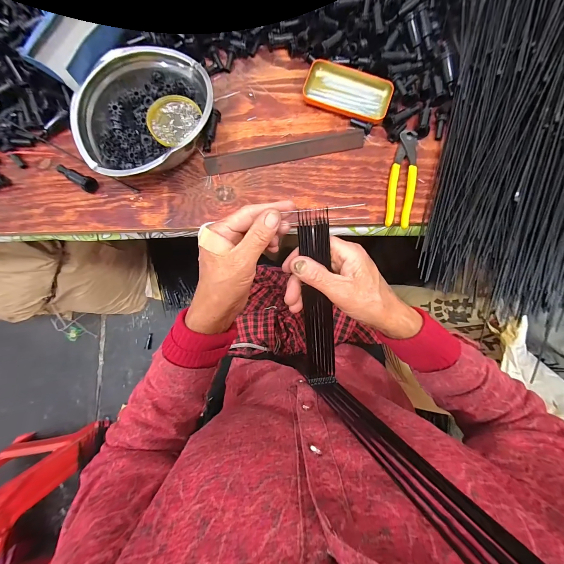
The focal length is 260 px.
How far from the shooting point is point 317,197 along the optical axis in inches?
16.88

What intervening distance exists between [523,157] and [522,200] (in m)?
0.069

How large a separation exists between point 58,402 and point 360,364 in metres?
1.347

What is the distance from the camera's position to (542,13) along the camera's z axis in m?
0.409

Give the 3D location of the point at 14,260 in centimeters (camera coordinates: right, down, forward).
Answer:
(-71.8, -5.9, 69.7)

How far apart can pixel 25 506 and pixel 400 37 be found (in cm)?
145.0

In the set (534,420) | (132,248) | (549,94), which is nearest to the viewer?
(534,420)

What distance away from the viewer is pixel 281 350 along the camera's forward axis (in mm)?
551

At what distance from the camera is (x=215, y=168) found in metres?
0.430

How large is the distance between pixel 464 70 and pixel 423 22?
104mm

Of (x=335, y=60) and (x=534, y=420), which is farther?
(x=335, y=60)

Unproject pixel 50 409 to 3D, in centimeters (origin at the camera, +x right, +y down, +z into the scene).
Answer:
(-100.9, 55.5, 113.0)

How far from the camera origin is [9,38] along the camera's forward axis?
409 millimetres

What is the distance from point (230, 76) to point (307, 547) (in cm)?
61.7

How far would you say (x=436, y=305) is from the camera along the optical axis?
0.597 meters

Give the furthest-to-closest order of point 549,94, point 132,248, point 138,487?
1. point 132,248
2. point 549,94
3. point 138,487

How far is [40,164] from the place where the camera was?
0.442 meters

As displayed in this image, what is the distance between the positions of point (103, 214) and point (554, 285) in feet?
2.448

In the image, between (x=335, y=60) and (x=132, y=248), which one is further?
(x=132, y=248)

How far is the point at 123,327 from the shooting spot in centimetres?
119.6

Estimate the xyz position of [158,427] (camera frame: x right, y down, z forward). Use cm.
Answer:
(-13.3, 15.5, 27.8)

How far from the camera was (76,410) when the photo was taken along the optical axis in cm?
114.7

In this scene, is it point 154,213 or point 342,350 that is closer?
point 154,213
